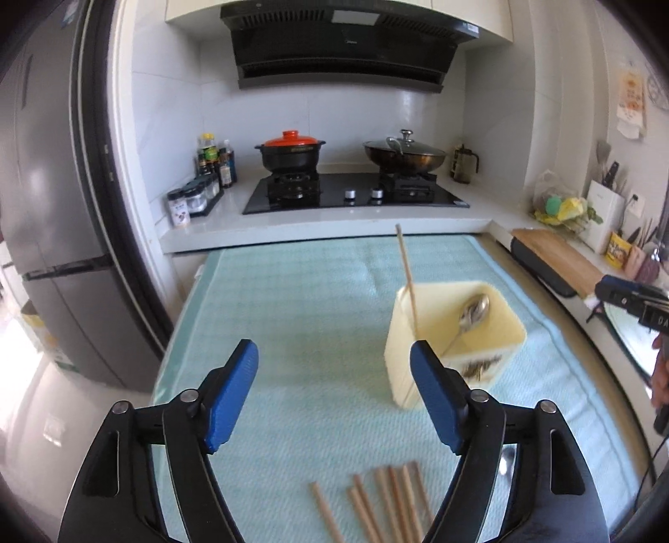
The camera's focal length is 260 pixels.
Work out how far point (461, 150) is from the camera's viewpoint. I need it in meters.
1.011 m
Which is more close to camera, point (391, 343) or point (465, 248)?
point (391, 343)
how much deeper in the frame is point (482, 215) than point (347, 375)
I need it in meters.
0.368 m
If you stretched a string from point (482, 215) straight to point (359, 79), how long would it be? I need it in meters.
0.729 m
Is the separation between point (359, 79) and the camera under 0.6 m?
no
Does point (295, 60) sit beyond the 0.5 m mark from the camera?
yes
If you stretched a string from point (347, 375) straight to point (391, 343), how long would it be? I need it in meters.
0.083 m
